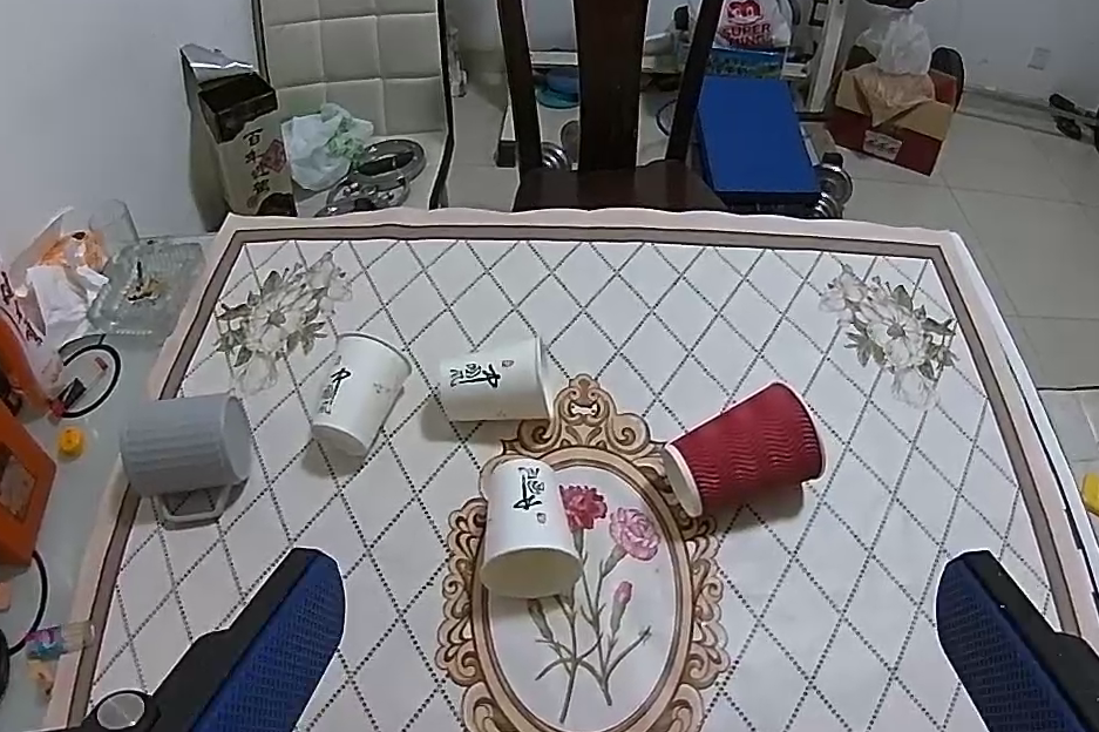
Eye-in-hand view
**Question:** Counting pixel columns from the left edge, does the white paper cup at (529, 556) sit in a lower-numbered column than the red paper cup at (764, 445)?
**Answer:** yes

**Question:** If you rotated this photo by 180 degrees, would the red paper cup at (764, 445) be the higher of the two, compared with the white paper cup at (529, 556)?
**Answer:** no

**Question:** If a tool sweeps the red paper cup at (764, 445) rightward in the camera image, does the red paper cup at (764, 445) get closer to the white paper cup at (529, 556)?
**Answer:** no

